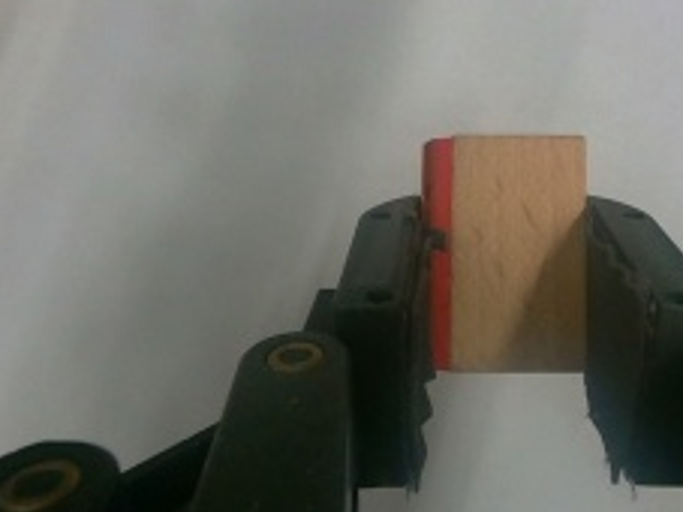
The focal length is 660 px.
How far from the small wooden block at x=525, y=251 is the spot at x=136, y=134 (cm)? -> About 12.6 centimeters
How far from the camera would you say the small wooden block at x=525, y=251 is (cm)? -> About 8.3 centimeters
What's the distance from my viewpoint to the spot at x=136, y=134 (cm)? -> About 17.8 centimeters
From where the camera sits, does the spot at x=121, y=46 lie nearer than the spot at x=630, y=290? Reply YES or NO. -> NO
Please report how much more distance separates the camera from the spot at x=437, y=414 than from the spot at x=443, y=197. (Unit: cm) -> About 7.3 centimeters
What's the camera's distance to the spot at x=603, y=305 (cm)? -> About 7.8 centimeters
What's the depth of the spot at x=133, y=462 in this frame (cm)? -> About 16.8 centimeters
